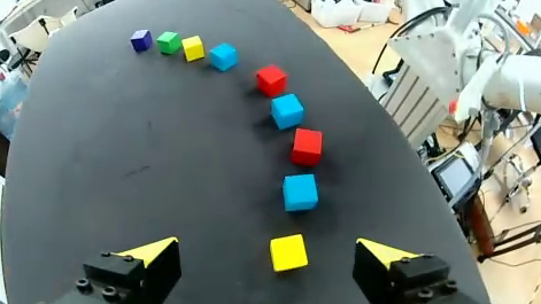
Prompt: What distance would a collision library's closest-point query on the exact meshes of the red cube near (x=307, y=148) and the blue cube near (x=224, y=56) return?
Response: 16.4 cm

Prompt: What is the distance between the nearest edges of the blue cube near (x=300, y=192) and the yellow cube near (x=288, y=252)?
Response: 3.1 cm

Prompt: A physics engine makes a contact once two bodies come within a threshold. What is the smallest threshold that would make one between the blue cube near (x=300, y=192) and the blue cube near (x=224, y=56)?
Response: 20.9 cm

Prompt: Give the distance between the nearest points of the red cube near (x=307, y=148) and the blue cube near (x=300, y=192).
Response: 2.5 cm

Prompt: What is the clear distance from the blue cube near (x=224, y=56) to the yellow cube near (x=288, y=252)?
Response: 26.4 cm

